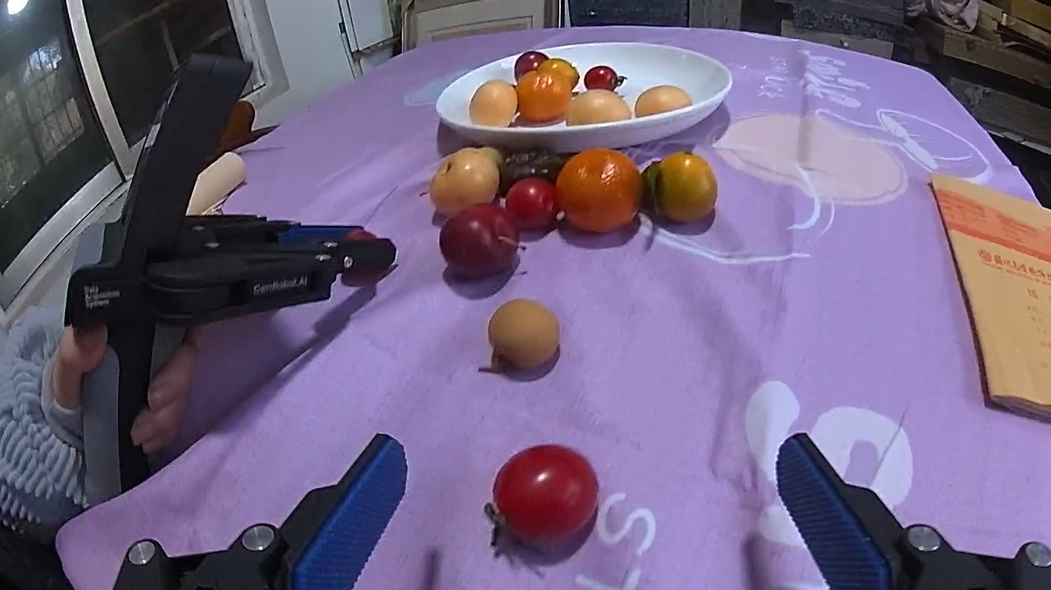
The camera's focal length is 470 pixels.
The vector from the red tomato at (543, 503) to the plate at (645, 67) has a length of 44.6 centimetres.
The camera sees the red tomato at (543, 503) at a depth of 12.9 centimetres.
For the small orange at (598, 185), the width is 4.4 centimetres.
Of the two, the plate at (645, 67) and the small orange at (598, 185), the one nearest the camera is the small orange.
